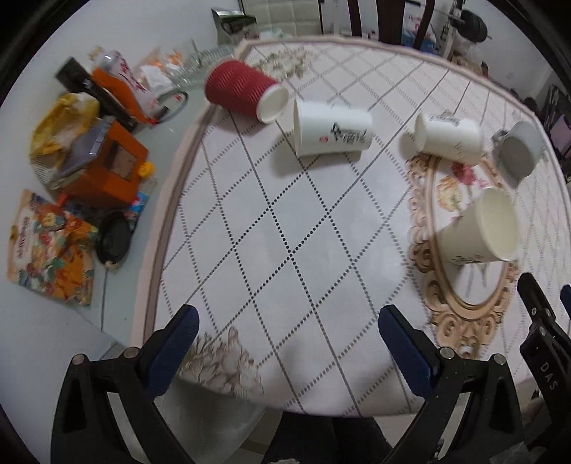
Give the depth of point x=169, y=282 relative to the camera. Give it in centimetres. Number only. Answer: 25.6
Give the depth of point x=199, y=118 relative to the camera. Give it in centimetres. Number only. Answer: 32.2
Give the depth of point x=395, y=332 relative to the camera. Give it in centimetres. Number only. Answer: 9.0
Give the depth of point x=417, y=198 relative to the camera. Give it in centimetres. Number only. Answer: 23.5
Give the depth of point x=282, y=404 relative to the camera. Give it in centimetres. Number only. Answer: 20.1
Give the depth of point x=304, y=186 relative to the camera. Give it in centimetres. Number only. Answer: 25.9
